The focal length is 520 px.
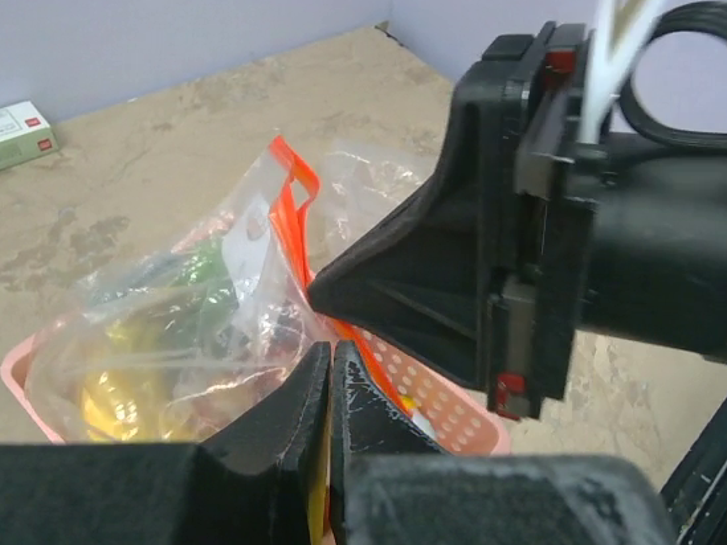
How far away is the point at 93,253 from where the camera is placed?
0.497 m

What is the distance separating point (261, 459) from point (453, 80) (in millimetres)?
830

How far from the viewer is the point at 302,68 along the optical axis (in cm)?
73.6

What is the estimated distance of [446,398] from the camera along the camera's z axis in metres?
0.381

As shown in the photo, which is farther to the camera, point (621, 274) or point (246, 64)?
point (246, 64)

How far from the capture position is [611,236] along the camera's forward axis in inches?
4.81

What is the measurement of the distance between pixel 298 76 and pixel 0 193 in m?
0.398

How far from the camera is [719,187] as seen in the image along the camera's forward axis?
117 mm

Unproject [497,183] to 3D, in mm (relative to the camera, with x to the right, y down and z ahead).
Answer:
(32, -21, 123)

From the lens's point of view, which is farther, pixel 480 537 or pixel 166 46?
pixel 166 46

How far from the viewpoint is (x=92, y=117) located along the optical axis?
61.2cm

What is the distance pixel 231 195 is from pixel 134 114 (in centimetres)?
19.3

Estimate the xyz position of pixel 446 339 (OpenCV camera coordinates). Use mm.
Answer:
(29, 23, 179)

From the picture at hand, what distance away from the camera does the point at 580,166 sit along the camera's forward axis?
0.334 feet

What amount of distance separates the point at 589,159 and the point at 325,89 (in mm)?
660

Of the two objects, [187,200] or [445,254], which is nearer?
[445,254]

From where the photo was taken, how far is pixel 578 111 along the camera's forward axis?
0.369 ft

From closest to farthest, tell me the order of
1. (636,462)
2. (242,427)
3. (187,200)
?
(242,427), (636,462), (187,200)

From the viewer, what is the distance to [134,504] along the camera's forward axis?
31mm

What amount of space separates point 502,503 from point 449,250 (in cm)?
12.8

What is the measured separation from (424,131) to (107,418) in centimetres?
50.6

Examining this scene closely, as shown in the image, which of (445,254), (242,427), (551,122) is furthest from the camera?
(445,254)

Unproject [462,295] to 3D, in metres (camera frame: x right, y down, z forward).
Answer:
(0.032, 0.007, 0.165)
